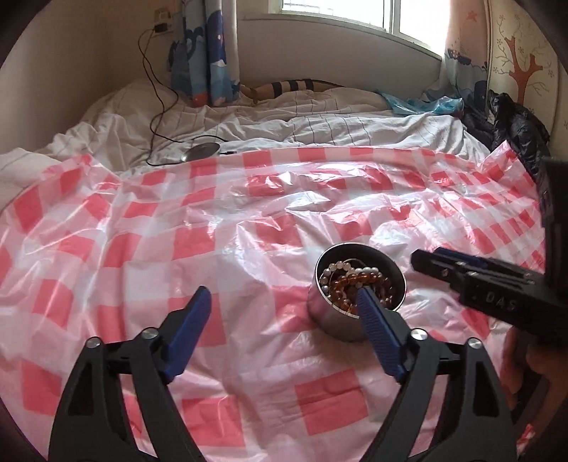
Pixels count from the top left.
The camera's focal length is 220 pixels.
Q: How far back from the lens is the point at column 235, row 352?
A: Seen from the camera, the point at column 235, row 352 lies at a depth of 7.2 in.
Q: What's the z-distance of the point at column 295, row 364 from the camera?
A: In camera coordinates, the point at column 295, row 364 has a depth of 6.8 in.
Q: Please give distance of the point at column 397, row 262 from the point at column 422, row 309.
A: Measured point to point, the point at column 397, row 262 and the point at column 422, row 309 are 2.9 in apart.
Q: At what distance from the camera does the point at column 181, row 183 appear?
A: Measured from the camera, the point at column 181, row 183 is 15.5 in away.
Q: If I'm looking through this camera, how far away is the point at column 422, row 309?
A: The camera is separated from the point at column 422, row 309 by 8.3 in.
Q: depth of the point at column 397, row 262
A: The point at column 397, row 262 has a depth from the camera of 10.4 in.
Q: The point at column 307, row 391 is how far from the camera?
A: Relative to the camera, the point at column 307, row 391 sits at a depth of 6.1 in.
